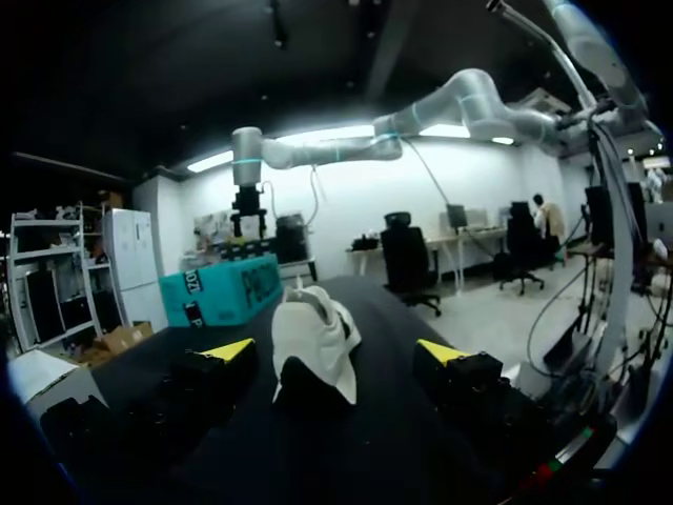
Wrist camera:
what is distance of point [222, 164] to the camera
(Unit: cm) 321.2 centimetres.
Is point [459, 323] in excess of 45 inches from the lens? Yes.
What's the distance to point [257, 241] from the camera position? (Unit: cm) 286.7 centimetres.
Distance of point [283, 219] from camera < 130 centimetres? No.
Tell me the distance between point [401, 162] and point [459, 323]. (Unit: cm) 260.1 centimetres.
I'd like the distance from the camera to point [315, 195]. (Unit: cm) 312.4 centimetres.
